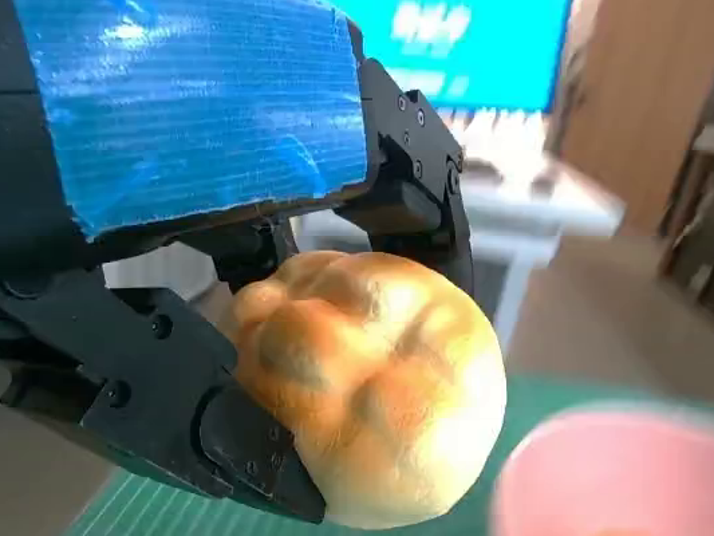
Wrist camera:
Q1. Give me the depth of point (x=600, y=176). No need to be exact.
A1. 3.48 meters

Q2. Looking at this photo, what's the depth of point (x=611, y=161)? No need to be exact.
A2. 3.39 meters

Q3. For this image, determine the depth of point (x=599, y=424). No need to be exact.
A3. 0.26 meters

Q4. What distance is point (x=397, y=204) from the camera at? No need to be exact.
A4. 0.13 meters

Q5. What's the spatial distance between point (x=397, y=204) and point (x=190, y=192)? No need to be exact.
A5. 0.07 meters

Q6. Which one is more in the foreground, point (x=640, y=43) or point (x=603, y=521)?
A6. point (x=603, y=521)

